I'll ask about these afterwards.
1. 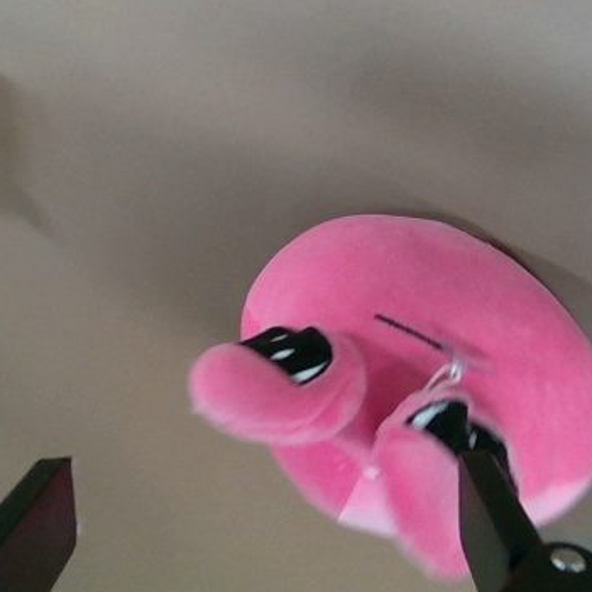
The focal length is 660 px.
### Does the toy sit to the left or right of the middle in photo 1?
Right.

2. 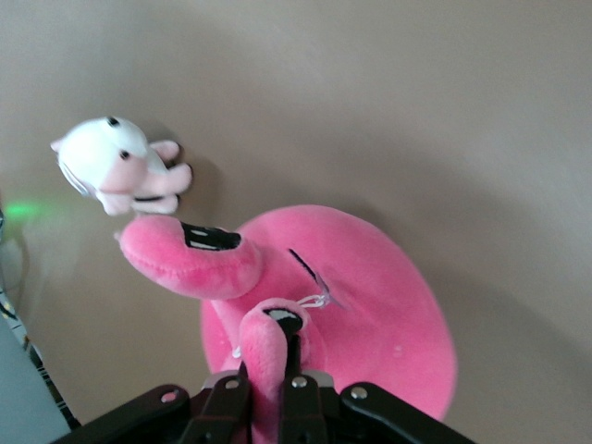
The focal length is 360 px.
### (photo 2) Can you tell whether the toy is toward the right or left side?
Left.

